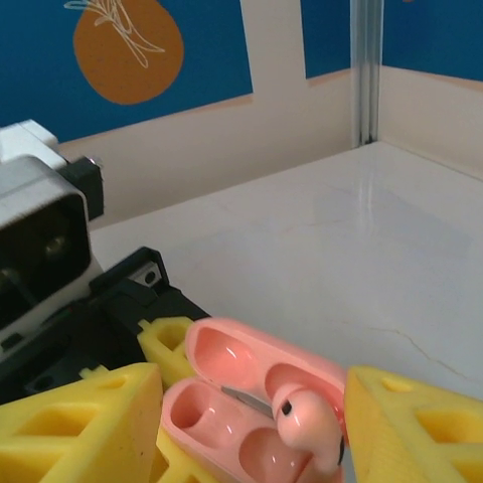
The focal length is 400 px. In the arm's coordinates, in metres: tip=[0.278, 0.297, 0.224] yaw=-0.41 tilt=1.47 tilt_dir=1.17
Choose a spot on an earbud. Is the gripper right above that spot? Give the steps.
Earbud: at (308, 427)
Where the gripper would land: (265, 444)
Offset right in the picture ≈ 0.012 m
Offset up in the picture ≈ -0.005 m (measured in the arm's xy plane; from this camera angle, the point appears above the landing spot)
Picture right, in the arm's axes = (cos(yaw), sin(yaw)) = (cos(-0.41), sin(-0.41)) = (0.917, -0.399)
Picture up, in the arm's axes = (-sin(yaw), cos(yaw)) = (0.399, 0.917)
Move = offset right * picture right + offset up * picture up = 0.012 * (0.917, -0.399) + (-0.005) * (0.399, 0.917) = (0.009, -0.009) m
Goal = tip + move = (0.278, 0.297) + (0.009, -0.009) = (0.287, 0.288) m
Distance to move = sqrt(0.009^2 + (-0.009)^2) = 0.013 m
Lined up (within 0.02 m)? 0.013 < 0.02, so yes
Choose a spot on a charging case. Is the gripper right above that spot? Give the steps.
Charging case: at (216, 412)
Where the gripper would land: (265, 444)
Offset right in the picture ≈ -0.014 m
Offset up in the picture ≈ 0.010 m
Picture right, in the arm's axes = (cos(yaw), sin(yaw)) = (cos(-0.41), sin(-0.41)) = (0.917, -0.399)
Picture up, in the arm's axes = (-sin(yaw), cos(yaw)) = (0.399, 0.917)
Move = offset right * picture right + offset up * picture up = -0.014 * (0.917, -0.399) + 0.010 * (0.399, 0.917) = (-0.009, 0.015) m
Goal = tip + move = (0.278, 0.297) + (-0.009, 0.015) = (0.269, 0.312) m
Distance to move = sqrt((-0.009)^2 + 0.015^2) = 0.017 m
Lined up (within 0.02 m)? 0.017 < 0.02, so yes
